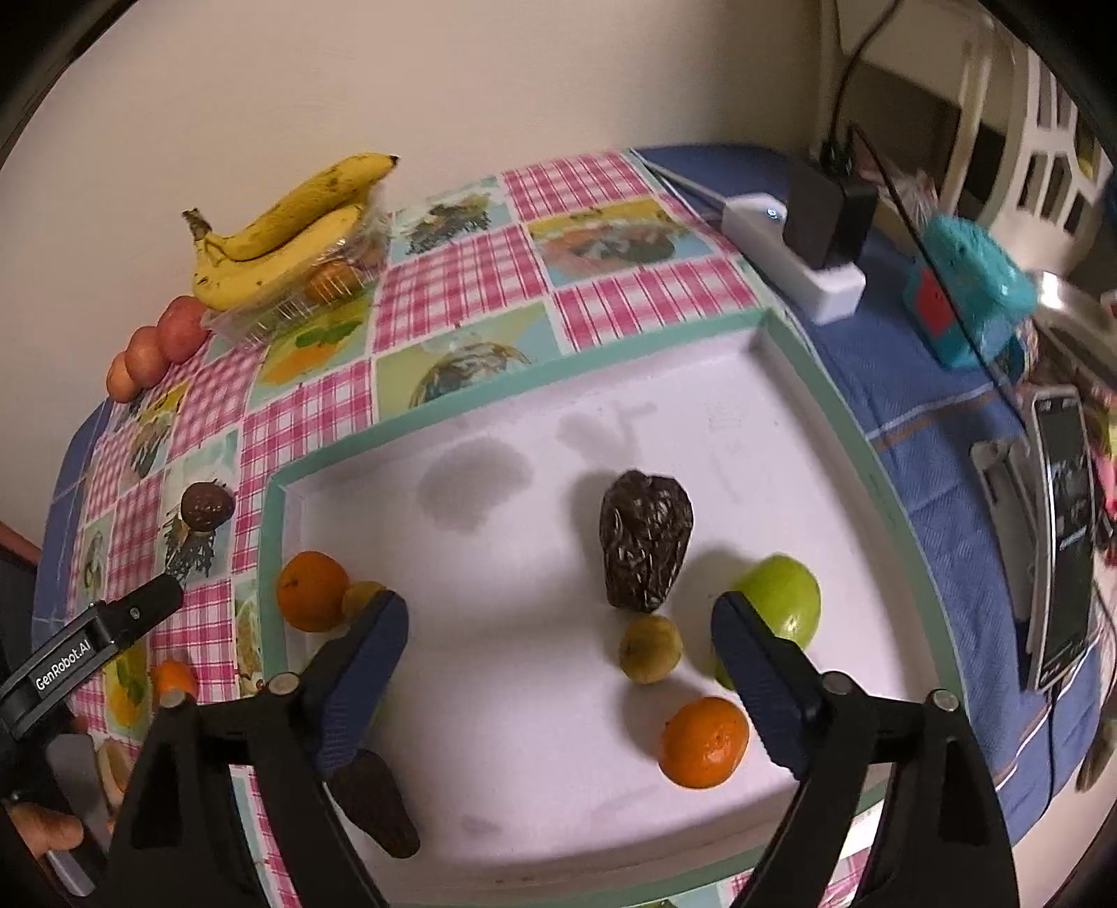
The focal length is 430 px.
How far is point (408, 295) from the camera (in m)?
0.278
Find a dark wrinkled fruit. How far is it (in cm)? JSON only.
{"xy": [646, 512], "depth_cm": 15.2}
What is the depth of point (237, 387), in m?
0.279
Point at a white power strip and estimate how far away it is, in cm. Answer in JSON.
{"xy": [828, 295], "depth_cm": 20.2}
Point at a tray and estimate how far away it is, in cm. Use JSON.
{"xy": [514, 733], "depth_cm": 15.2}
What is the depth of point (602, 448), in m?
0.201
